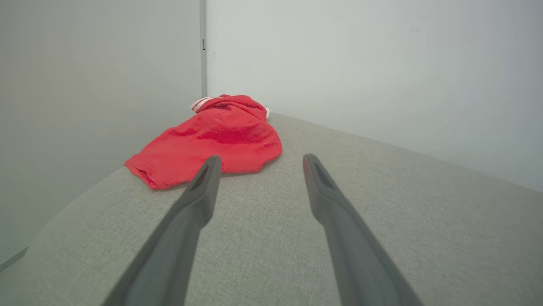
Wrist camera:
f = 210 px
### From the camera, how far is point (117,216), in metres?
~0.243 m

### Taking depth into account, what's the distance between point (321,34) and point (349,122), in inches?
~11.4 in

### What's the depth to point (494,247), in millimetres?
~243 mm

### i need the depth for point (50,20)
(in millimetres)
~363 mm

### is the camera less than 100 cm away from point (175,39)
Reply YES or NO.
YES

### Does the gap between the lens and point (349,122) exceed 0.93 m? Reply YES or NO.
NO

